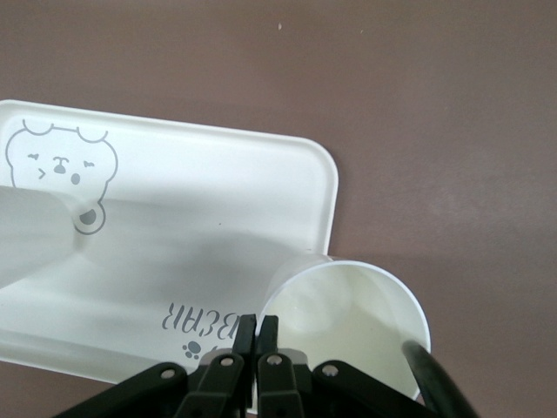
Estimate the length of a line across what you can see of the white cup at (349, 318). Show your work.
Actual size ≈ 7.8 cm
Edge pixels: (267, 295), (430, 342)
Size in pixels = √((430 − 267)² + (342 − 295)²) = 170 px
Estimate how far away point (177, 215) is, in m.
0.280
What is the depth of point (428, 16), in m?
0.259
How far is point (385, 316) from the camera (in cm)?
18.8
